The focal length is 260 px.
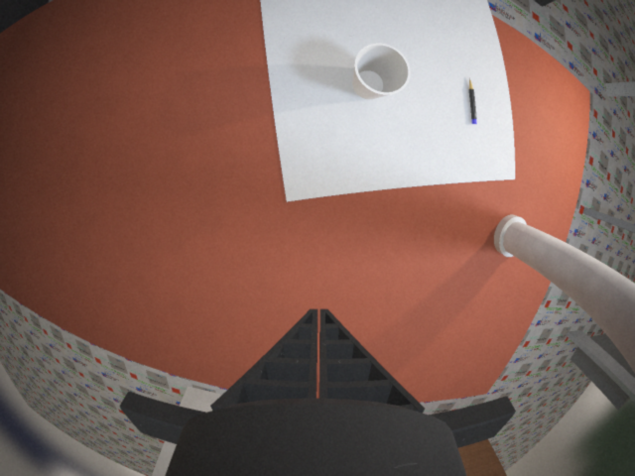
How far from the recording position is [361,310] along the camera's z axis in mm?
507

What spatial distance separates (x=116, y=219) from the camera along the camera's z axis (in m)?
0.430

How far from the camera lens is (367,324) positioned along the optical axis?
0.519 metres

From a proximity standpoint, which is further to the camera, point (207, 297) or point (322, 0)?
point (207, 297)

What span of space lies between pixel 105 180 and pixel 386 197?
1.812 ft

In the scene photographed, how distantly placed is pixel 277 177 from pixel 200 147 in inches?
5.71

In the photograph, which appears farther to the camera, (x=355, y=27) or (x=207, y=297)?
(x=207, y=297)

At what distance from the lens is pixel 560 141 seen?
15.98 inches

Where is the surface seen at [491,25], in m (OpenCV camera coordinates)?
(0.359, -0.439, 0.328)

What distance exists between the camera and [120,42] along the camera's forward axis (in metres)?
0.316

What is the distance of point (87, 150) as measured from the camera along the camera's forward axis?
38.0 centimetres

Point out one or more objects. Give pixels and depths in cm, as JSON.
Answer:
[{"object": "cup", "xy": [380, 71], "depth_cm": 35.6}, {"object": "pen", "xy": [472, 103], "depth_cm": 37.7}]

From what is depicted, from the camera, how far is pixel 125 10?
11.44 inches

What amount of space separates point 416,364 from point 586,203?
1.726 metres

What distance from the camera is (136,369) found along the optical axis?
52.16 inches

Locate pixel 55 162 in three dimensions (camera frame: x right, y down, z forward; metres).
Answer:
(-0.615, -0.178, 0.377)

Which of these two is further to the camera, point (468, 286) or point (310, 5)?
point (468, 286)

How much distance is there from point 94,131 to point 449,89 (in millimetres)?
696
